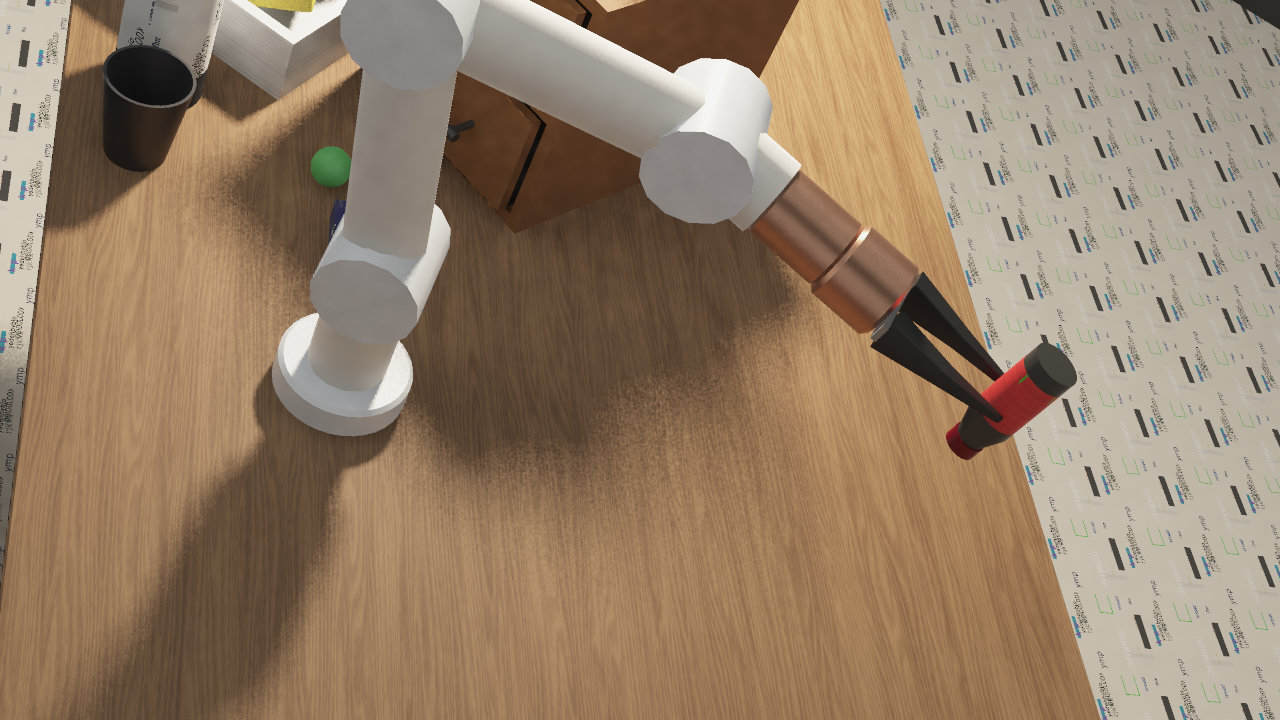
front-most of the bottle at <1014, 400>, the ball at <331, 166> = bottle
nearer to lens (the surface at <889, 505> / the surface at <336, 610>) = surface at <336, 610>
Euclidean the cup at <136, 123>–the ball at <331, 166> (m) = 0.19
